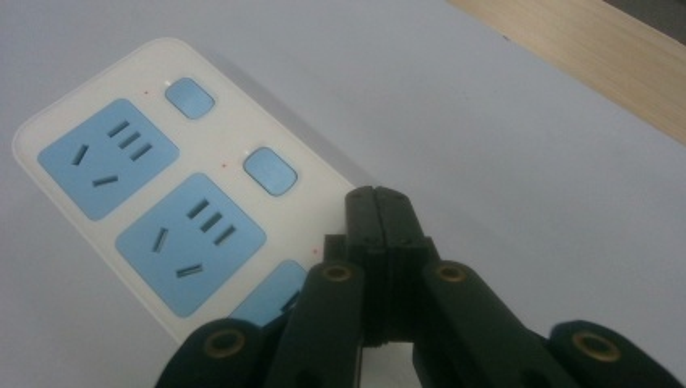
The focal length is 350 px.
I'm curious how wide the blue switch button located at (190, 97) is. 1.1 centimetres
